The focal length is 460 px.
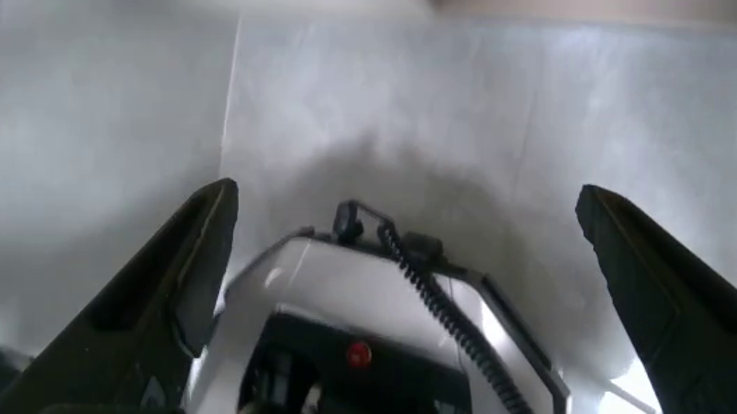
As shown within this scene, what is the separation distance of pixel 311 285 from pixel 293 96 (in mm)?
402

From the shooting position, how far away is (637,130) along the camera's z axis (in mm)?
604

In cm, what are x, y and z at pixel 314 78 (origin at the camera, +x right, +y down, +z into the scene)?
(-9.3, -22.4, 80.2)

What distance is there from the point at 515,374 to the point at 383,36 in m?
0.54

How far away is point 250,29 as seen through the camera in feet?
2.78

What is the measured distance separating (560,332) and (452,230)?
213 millimetres

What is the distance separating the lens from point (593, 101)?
62.4 cm

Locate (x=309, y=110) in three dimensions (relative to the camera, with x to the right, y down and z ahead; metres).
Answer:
(-0.104, -0.169, 0.810)

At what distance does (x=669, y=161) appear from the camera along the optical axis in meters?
0.59

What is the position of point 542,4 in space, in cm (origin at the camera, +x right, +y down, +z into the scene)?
(19.9, -23.2, 51.8)

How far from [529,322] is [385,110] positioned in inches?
15.68

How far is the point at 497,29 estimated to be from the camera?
67.0 cm

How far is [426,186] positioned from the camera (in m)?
0.73

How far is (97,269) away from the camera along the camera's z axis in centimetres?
73.2

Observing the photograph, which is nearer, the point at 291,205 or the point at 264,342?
the point at 264,342

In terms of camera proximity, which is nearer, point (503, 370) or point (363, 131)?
point (503, 370)

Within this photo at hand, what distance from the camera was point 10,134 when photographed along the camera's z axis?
0.58 meters

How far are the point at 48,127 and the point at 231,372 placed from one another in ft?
1.33

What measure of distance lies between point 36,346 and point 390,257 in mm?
550

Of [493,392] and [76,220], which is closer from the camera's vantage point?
[493,392]

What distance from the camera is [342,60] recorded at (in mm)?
776
